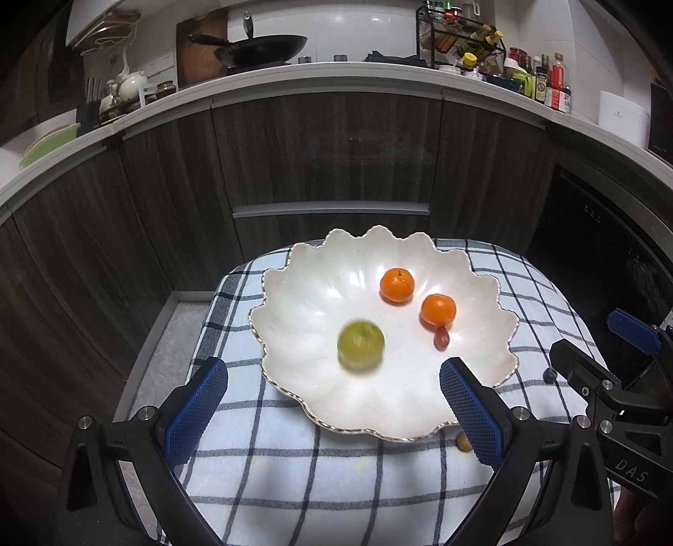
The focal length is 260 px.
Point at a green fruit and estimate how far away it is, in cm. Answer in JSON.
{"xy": [361, 345], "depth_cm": 24.6}
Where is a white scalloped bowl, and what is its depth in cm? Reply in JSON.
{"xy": [294, 289], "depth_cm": 31.2}
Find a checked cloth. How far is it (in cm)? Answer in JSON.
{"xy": [252, 453], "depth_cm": 20.0}
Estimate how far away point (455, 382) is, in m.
0.092
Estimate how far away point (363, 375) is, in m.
0.260
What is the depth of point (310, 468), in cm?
19.2
